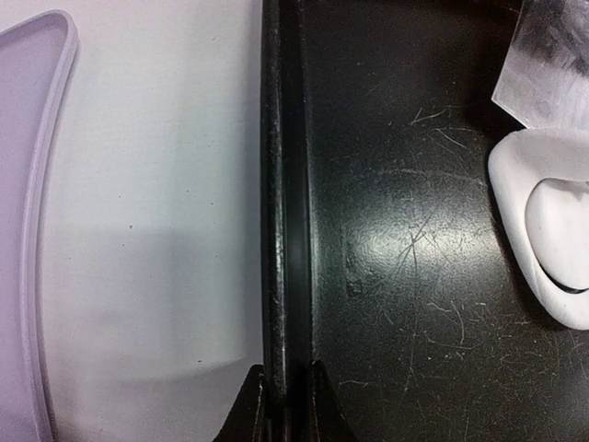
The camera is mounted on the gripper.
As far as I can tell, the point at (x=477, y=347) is 3.6 inches from the camera.
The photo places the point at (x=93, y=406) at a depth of 3.8 inches.
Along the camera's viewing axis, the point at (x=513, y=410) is 3.4 inches out.
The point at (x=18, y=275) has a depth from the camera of 4.1 inches.
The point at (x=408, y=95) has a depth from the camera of 4.3 inches.
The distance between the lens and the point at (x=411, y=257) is 3.9 inches.
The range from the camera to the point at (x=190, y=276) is 4.1 inches.
